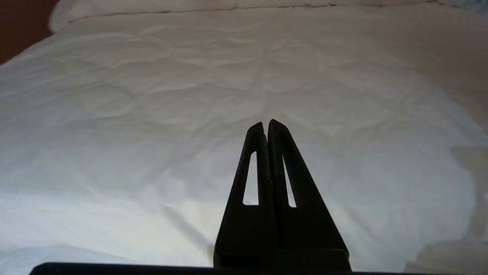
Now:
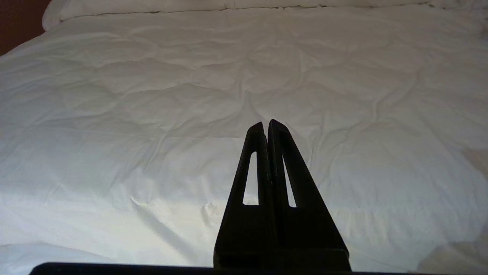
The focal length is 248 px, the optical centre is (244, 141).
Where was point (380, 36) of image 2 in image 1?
[394, 34]
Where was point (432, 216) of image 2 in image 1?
[467, 215]
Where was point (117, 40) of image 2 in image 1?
[130, 40]
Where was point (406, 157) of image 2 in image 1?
[436, 155]
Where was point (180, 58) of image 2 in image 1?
[195, 58]
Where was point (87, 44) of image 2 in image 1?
[100, 44]
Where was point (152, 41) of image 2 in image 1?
[165, 41]
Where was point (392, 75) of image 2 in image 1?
[411, 73]
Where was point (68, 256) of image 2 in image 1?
[94, 260]
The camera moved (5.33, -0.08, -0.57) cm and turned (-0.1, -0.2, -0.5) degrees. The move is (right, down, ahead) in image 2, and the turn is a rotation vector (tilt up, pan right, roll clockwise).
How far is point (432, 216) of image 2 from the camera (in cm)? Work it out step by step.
In image 1: (467, 215)
Lens distortion: small
With the camera's turn undone = (467, 215) rotated by (0.1, 0.2, 0.5) degrees = (468, 217)
Parallax in x = 468 − 432 = 36 px
Pixels from centre = 468 − 244 = 224 px
Depth = (focal length × move right − pixels from centre × move ahead) / parallax = (248 × 5.33 − 224 × (-0.57)) / 36 = (1321.84 − (-127.68)) / 36 = 1449.52 / 36 = 40.3 cm
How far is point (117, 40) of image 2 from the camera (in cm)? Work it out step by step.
In image 1: (130, 40)
Lens distortion: small
With the camera's turn undone = (130, 40) rotated by (0.1, 0.2, 0.5) degrees = (132, 39)
Parallax in x = 132 − 117 = 15 px
Pixels from centre = 132 − 244 = -112 px
Depth = (focal length × move right − pixels from centre × move ahead) / parallax = (248 × 5.33 − (-112) × (-0.57)) / 15 = (1321.84 − 63.84) / 15 = 1258 / 15 = 83.9 cm
